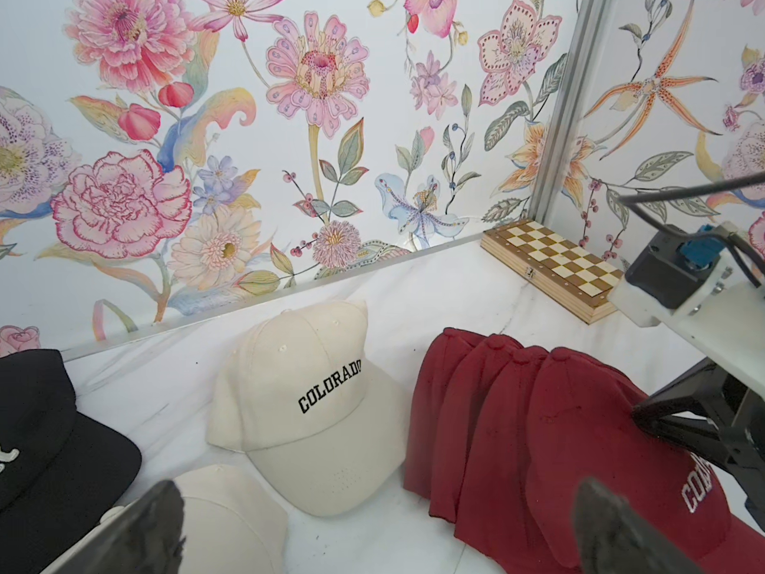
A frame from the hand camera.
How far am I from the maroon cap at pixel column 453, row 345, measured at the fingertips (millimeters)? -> 326 mm.
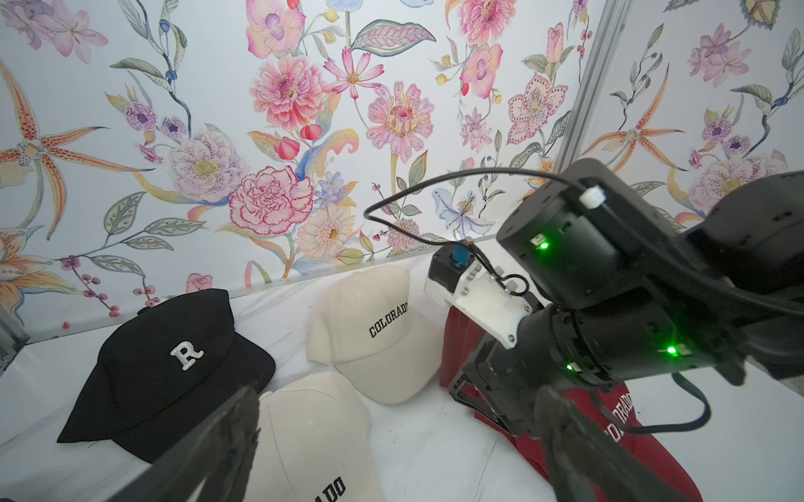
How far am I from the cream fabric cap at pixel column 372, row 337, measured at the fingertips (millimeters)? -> 340 mm.
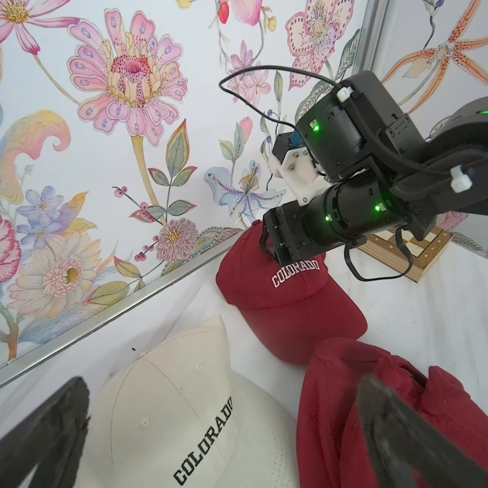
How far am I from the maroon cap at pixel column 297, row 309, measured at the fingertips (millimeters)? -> 313 mm.
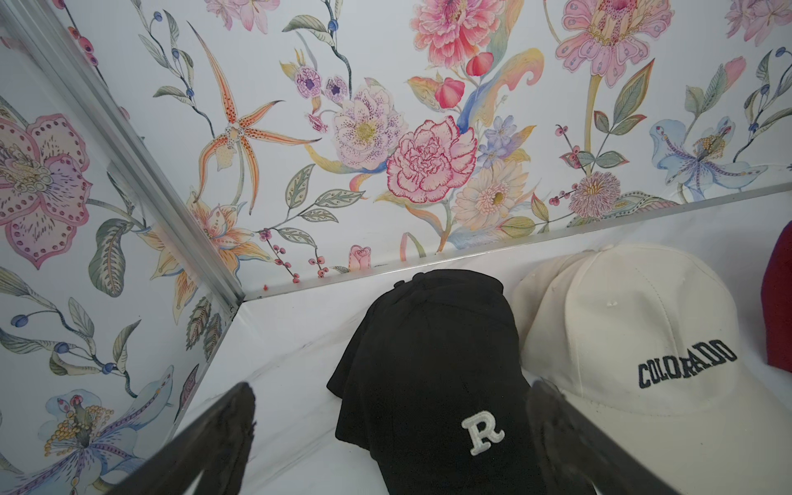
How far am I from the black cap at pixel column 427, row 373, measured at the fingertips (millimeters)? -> 144 mm.
